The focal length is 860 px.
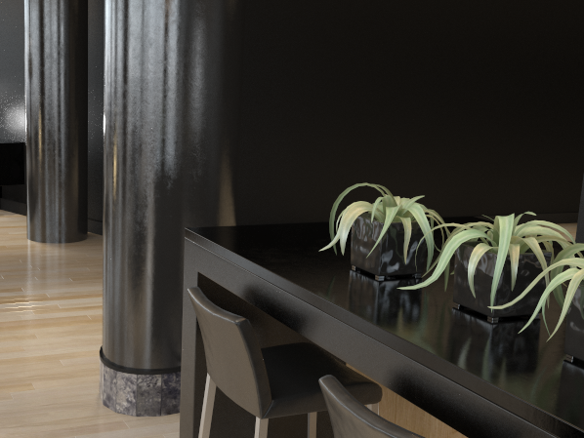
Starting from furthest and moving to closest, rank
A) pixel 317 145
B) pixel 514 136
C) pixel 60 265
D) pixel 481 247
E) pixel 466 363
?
pixel 514 136 → pixel 317 145 → pixel 60 265 → pixel 481 247 → pixel 466 363

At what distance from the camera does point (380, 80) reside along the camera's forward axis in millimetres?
8725

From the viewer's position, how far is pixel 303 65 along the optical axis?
27.2ft

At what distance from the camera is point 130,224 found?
3777mm

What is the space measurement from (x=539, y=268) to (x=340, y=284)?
1.59ft

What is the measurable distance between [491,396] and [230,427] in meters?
1.54

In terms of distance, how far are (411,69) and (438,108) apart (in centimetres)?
54

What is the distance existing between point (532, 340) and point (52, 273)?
17.3ft

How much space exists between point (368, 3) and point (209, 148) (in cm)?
508

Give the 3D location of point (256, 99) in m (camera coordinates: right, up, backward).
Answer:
(-0.34, 1.11, -8.14)

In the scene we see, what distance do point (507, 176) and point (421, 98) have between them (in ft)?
4.83

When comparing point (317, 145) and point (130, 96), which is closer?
point (130, 96)

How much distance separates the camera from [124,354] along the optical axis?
388 centimetres

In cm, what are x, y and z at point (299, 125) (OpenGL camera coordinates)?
(6, 90, -839)

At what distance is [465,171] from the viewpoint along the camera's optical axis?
9.41 m

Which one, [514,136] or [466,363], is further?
[514,136]

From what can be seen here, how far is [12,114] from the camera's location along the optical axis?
29.2ft

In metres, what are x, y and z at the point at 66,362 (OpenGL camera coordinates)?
(-1.22, -0.78, -4.57)

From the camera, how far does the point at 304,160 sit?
334 inches

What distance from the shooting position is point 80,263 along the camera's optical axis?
6871 mm

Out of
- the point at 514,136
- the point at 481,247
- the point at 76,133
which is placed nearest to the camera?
the point at 481,247

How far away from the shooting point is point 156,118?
3.70 meters
